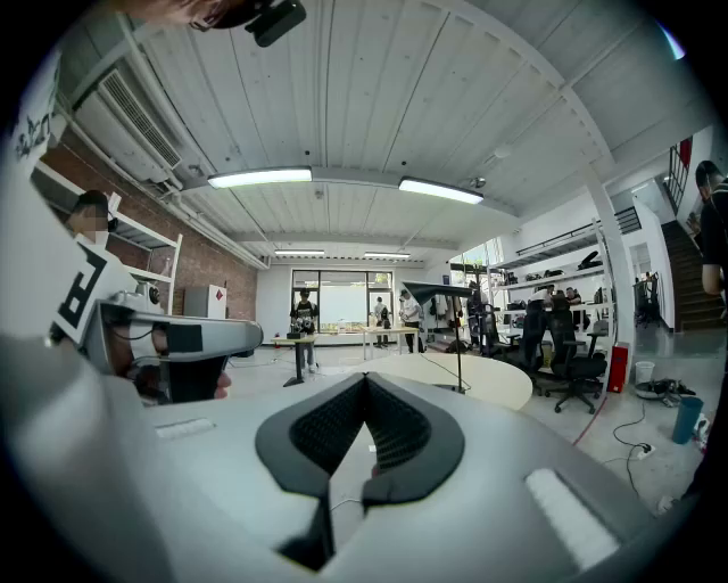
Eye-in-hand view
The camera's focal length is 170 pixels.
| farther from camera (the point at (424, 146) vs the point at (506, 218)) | the point at (506, 218) |
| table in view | yes |
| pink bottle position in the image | no pink bottle visible |
